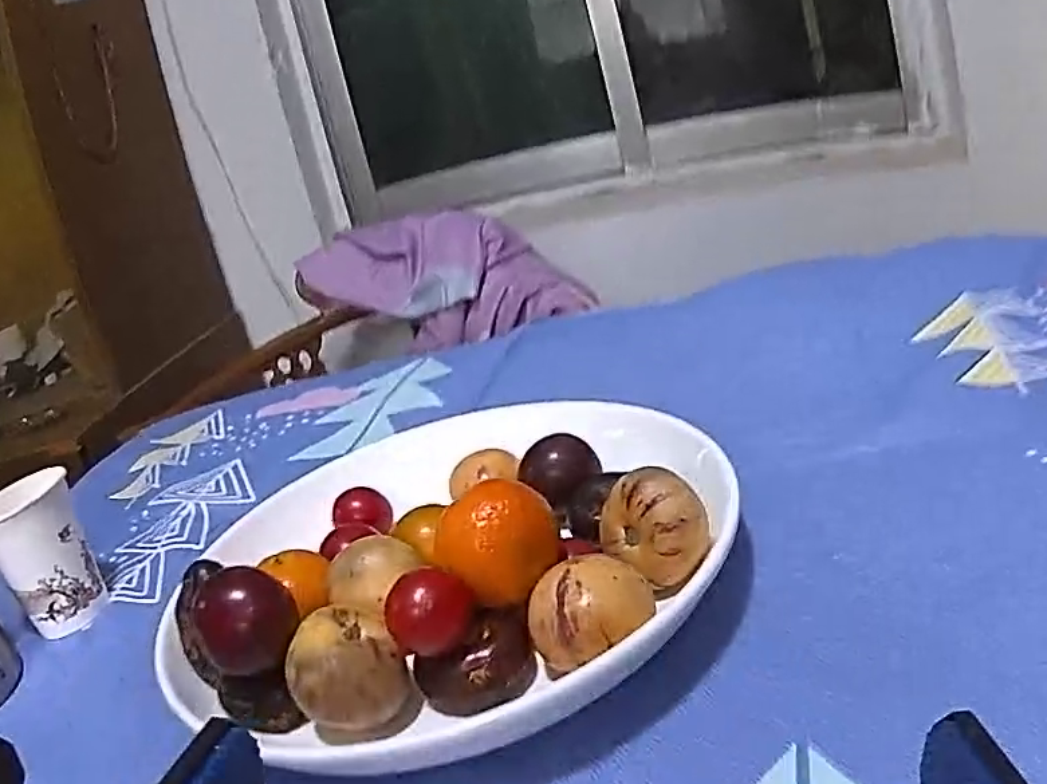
Q1. In the real world, how wide is the red tomato seen at (429, 609)? A rough figure will do. Write numbers in words.
A1. three centimetres

Q2. How broad is the orange seen at (496, 536)? A rough figure will do. Write numbers in words.
A2. four centimetres

Q3. How far does the orange seen at (496, 536) lie from the point of view of this shot? A rough figure will do. Write numbers in words.
A3. twenty-eight centimetres

